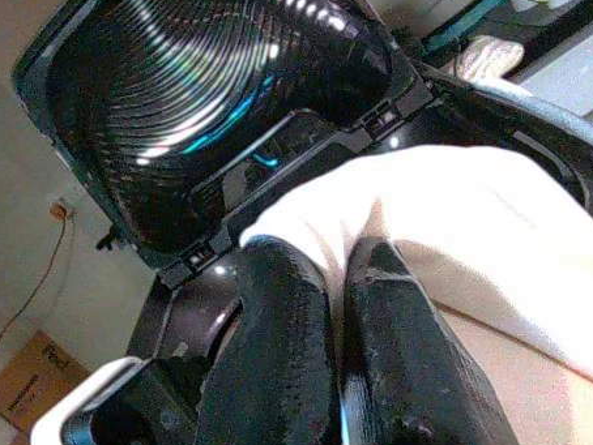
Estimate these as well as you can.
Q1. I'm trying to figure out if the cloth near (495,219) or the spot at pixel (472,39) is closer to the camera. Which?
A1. The cloth near (495,219)

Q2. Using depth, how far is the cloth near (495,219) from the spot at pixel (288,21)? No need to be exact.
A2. Around 0.62 m

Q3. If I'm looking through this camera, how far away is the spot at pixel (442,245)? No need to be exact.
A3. Around 0.10 m

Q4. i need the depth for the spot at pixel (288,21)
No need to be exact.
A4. Around 0.67 m

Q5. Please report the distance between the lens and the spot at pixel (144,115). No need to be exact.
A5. Around 0.72 m

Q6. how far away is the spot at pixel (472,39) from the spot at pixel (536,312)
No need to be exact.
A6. Around 1.08 m

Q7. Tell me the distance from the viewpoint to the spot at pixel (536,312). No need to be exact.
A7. Around 0.10 m

